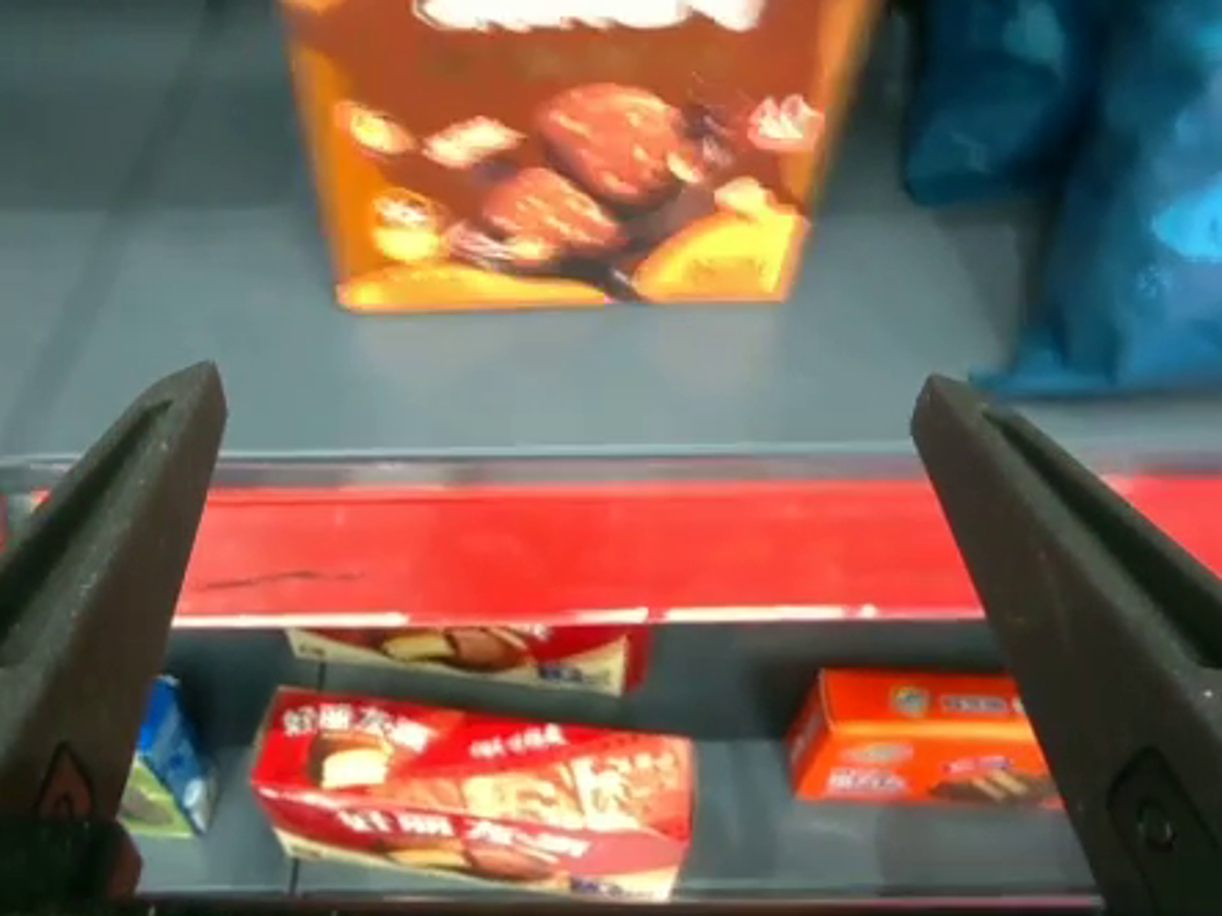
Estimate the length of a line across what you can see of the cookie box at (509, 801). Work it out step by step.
Actual span ≈ 23.5 cm
Edges: (255, 768), (690, 825)
Span in pixels = √((690 − 255)² + (825 − 768)²) = 439 px
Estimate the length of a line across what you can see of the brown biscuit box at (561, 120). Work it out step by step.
Actual span ≈ 12.9 cm
Edges: (304, 120), (831, 120)
Span in pixels = 831 − 304 = 527 px
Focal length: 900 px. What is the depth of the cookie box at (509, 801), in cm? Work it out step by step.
Distance from the camera = focal length × actual span ÷ span in pixels = 900 × 23.5 ÷ 439 = 48.2 cm
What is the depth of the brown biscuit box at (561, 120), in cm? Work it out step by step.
Distance from the camera = focal length × actual span ÷ span in pixels = 900 × 12.9 ÷ 527 = 22.0 cm
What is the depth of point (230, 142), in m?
0.342
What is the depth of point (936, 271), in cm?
27.9
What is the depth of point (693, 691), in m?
0.616
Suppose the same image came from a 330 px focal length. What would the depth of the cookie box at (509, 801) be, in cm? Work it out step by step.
Distance from the camera = focal length × actual span ÷ span in pixels = 330 × 23.5 ÷ 439 = 17.7 cm
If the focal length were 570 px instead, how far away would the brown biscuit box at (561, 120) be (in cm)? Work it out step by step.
Distance from the camera = focal length × actual span ÷ span in pixels = 570 × 12.9 ÷ 527 = 14.0 cm
